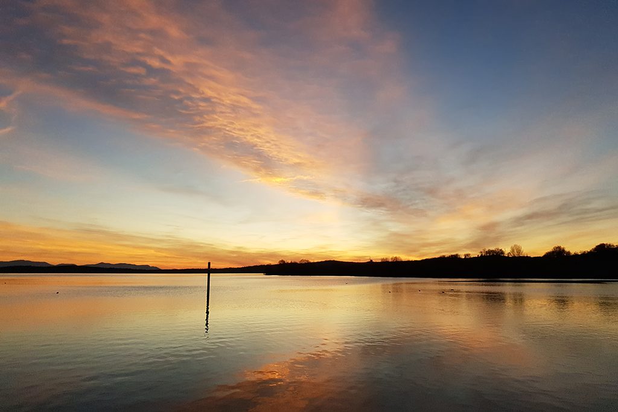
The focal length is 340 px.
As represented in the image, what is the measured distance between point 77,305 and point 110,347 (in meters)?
31.4

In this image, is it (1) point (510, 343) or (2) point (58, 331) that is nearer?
(1) point (510, 343)

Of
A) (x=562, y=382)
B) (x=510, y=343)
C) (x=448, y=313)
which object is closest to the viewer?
(x=562, y=382)

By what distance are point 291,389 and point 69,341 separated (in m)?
20.1

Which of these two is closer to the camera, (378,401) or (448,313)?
(378,401)

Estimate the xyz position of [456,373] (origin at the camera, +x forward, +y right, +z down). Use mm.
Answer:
(17578, 7691, 8713)

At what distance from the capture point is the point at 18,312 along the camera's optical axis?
40.6m

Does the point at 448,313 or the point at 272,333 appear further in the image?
the point at 448,313

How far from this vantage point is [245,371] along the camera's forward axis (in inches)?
704

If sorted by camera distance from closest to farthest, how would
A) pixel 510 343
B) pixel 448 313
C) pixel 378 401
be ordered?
pixel 378 401 → pixel 510 343 → pixel 448 313

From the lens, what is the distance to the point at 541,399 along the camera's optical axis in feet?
46.7

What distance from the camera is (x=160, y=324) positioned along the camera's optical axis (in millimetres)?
32656

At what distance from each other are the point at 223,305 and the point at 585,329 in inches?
1698

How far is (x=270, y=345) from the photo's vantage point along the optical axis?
24.3 meters

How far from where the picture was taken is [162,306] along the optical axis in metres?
48.6

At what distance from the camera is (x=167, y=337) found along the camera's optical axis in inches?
1054

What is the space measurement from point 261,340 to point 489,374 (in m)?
15.6

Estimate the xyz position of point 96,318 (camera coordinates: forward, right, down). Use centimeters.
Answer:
(3619, -2276, 1204)

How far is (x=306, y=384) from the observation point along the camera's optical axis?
51.6 feet

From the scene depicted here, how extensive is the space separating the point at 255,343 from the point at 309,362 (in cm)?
682

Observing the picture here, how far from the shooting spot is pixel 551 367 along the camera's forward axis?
18.7 m

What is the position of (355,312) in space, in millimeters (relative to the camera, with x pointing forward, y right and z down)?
(42312, 5792, 13402)

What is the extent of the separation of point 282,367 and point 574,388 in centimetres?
1412
